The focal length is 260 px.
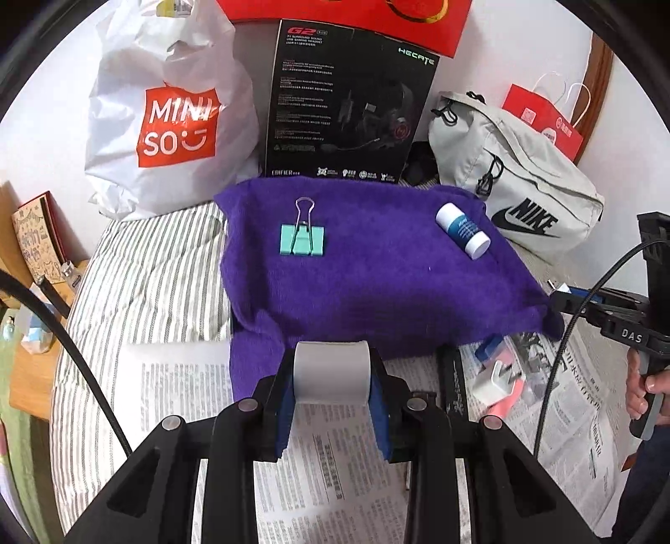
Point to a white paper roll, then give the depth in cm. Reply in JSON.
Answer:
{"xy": [330, 370], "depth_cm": 10.2}

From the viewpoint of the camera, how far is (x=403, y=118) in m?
0.29

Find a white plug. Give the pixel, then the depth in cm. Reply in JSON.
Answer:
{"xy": [496, 383], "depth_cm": 16.4}

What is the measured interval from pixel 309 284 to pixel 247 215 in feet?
0.30

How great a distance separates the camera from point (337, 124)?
0.932 feet

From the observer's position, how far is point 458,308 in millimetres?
237

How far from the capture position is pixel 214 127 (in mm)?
190

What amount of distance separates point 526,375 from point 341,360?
9.15 inches

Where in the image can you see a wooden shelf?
(33, 388)

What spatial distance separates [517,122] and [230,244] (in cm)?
43.6

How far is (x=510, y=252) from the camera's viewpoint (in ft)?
0.91

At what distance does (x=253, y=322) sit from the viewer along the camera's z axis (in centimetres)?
15.8

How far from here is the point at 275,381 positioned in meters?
0.09

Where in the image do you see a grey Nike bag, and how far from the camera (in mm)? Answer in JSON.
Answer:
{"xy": [516, 196], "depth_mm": 294}

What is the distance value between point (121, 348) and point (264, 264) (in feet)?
0.49

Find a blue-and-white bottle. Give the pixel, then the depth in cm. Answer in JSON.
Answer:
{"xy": [462, 234], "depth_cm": 28.6}

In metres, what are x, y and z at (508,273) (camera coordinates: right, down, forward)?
(0.232, -0.022, 0.277)

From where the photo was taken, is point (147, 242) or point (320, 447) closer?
point (320, 447)

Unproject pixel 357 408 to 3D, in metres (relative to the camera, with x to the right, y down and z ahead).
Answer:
(0.019, 0.083, 0.168)

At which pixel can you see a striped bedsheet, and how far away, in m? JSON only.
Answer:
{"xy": [151, 267], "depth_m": 0.215}

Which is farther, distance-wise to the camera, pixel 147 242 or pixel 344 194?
pixel 344 194

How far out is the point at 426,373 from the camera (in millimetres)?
193

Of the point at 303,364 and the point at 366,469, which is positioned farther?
the point at 366,469
